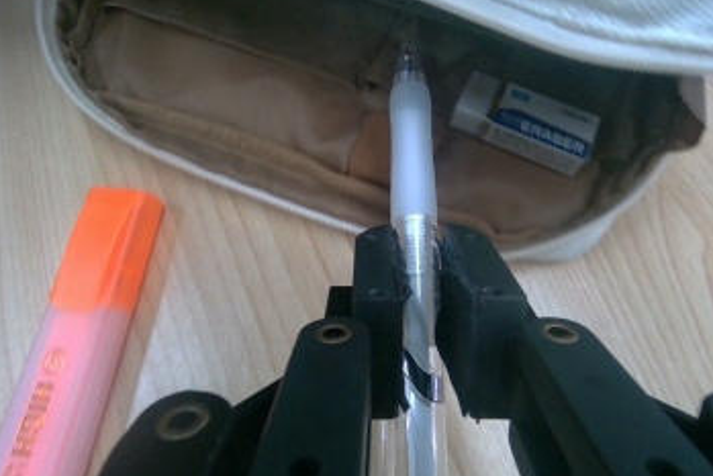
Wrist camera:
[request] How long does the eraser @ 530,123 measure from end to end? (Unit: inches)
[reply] Approximately 1.7 in.
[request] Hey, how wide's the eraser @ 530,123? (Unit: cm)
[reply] Approximately 1.9 cm.
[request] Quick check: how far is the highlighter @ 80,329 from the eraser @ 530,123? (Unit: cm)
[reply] About 14.8 cm, straight-line.
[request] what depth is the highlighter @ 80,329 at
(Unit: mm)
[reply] Roughly 131 mm.
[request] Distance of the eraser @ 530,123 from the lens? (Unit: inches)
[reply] About 5.3 in from the camera.
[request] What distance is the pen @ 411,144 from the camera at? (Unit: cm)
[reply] Roughly 9.8 cm.
